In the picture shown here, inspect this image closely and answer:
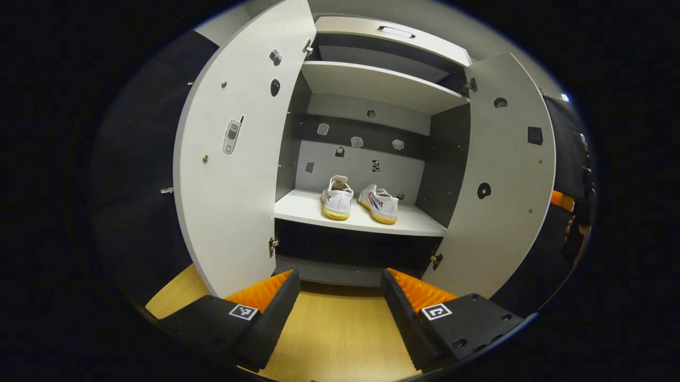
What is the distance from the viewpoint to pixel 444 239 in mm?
363

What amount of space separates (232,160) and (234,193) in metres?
0.057

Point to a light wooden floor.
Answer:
(334, 329)

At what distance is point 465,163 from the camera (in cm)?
33.9

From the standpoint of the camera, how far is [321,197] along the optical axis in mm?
552

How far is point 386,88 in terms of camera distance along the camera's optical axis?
42.5 centimetres

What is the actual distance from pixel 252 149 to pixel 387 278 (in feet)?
0.884

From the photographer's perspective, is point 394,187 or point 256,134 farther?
point 394,187

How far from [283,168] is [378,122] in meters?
0.397

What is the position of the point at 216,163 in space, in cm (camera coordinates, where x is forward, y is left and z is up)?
(16.3, 14.7, 3.9)

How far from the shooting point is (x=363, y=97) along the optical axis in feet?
1.752

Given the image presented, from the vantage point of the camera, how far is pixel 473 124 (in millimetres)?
293

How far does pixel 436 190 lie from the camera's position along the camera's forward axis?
0.477 meters

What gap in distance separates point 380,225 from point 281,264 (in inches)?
12.25

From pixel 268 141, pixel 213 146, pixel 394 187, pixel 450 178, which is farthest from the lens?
pixel 394 187

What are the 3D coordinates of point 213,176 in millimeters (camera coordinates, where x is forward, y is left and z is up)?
(164, 150, 21)

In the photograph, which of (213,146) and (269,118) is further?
(269,118)

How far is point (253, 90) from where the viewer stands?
0.182 metres
